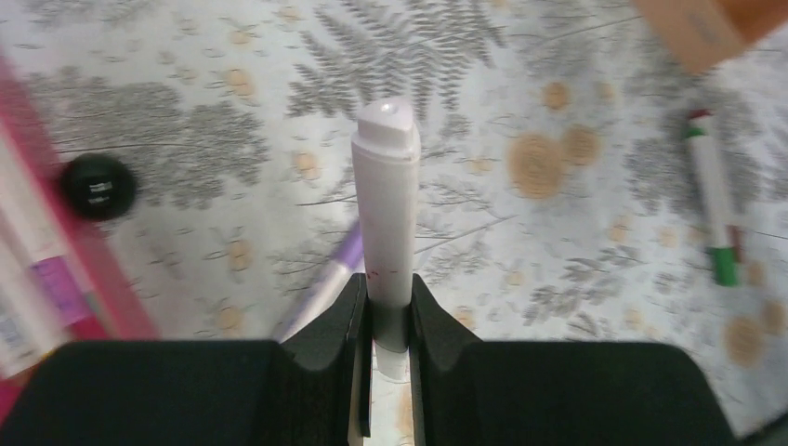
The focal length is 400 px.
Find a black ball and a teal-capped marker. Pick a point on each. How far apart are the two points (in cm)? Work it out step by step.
Black ball: pixel (97, 180), depth: about 17.1 cm
Teal-capped marker: pixel (707, 157), depth: about 30.1 cm
Offset across the image: about 36.9 cm
Depth offset = 30.1 - 17.1 = 13.0 cm
Straight-line distance = sqrt(offset across the image^2 + depth offset^2) = sqrt(36.9^2 + 13.0^2) = 39.1 cm
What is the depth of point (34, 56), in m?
0.197
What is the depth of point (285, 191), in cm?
22.5
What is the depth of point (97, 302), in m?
0.181
